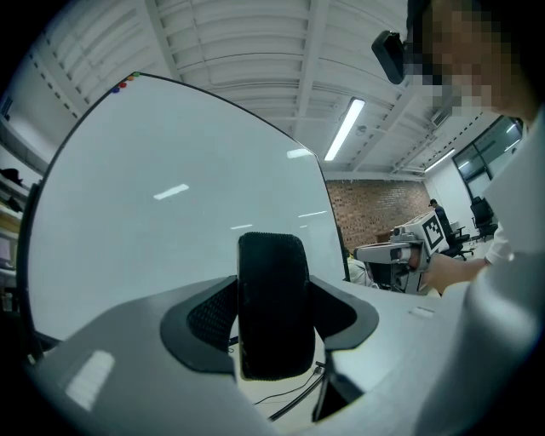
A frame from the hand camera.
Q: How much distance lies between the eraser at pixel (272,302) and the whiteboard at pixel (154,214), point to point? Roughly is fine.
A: about 12 inches
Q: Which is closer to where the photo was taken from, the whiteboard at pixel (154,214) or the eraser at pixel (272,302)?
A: the eraser
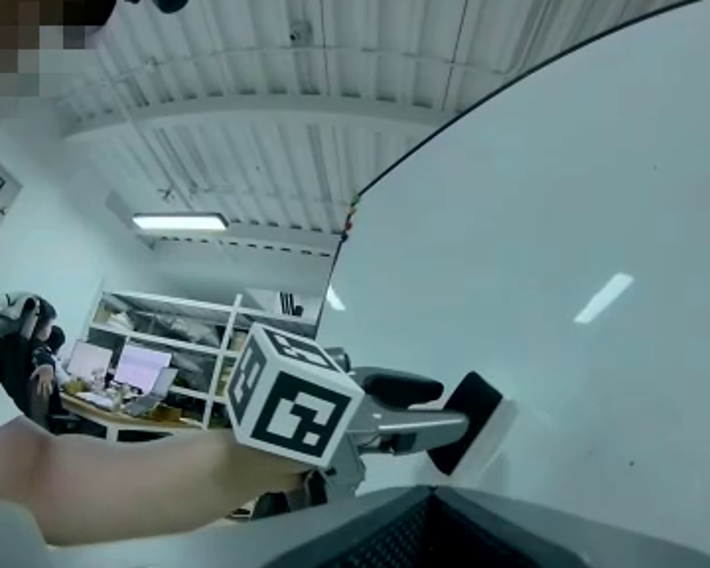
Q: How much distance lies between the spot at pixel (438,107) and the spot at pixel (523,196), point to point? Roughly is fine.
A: about 85 inches
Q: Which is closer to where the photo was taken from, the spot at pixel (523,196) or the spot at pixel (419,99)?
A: the spot at pixel (523,196)
